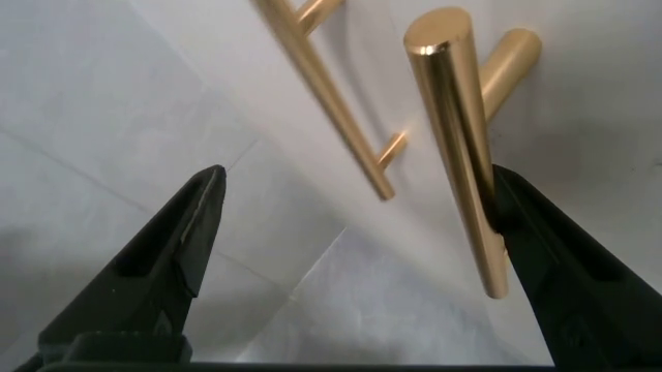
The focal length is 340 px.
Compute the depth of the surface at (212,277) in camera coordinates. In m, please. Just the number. 0.723
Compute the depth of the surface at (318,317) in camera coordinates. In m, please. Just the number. 0.816
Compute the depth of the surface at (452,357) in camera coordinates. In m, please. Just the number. 0.647
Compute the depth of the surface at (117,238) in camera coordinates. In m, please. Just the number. 0.572
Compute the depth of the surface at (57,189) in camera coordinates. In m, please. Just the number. 0.494
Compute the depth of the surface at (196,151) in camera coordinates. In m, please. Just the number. 0.580
